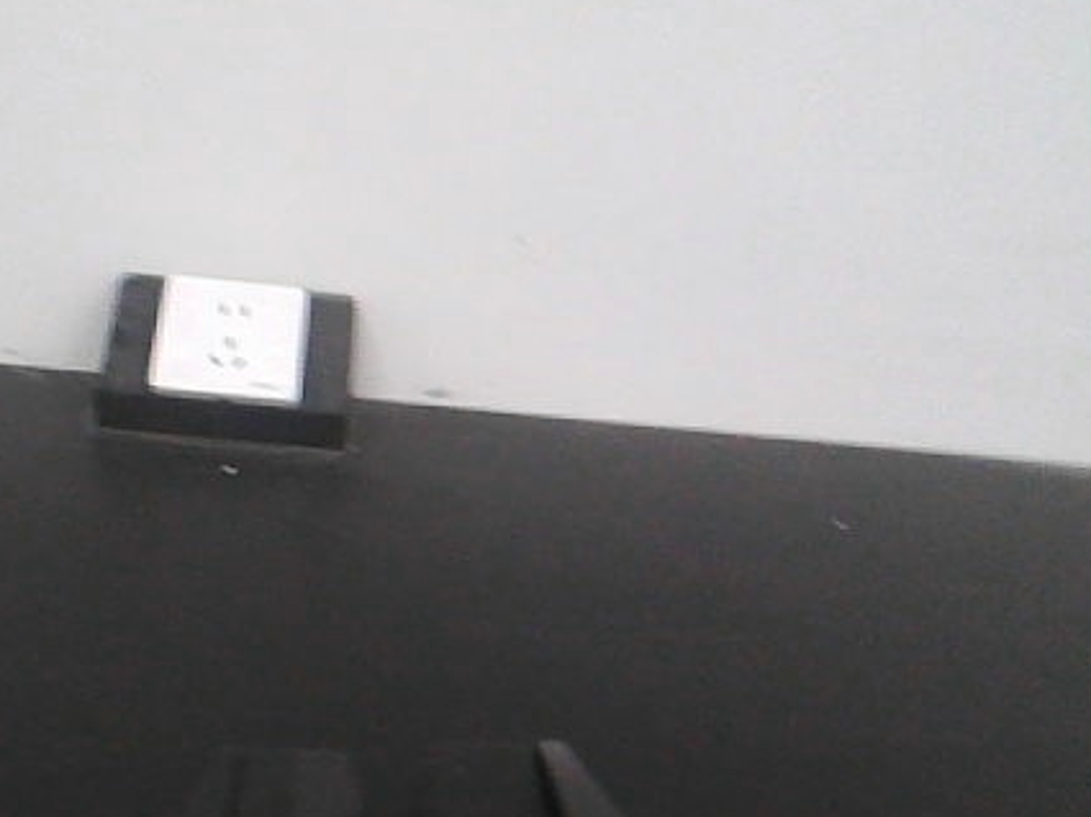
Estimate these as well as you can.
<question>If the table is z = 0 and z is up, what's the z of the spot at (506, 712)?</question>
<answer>About 0 mm</answer>
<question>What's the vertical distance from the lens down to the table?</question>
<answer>About 295 mm</answer>
